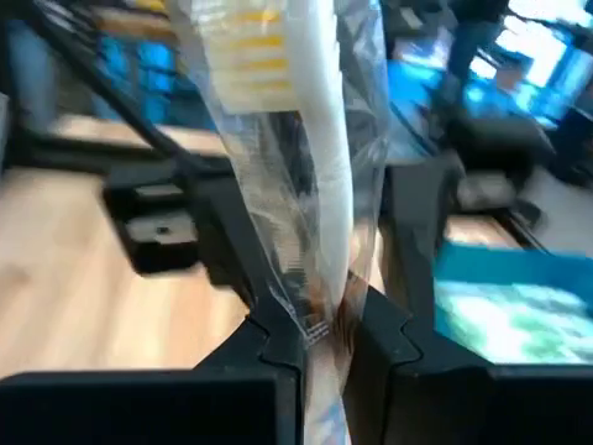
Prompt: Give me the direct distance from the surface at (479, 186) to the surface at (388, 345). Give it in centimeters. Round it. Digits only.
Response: 13

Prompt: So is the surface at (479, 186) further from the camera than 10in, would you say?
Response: Nope.

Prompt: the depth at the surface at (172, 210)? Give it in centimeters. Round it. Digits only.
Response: 17

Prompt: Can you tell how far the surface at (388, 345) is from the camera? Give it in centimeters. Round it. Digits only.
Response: 7

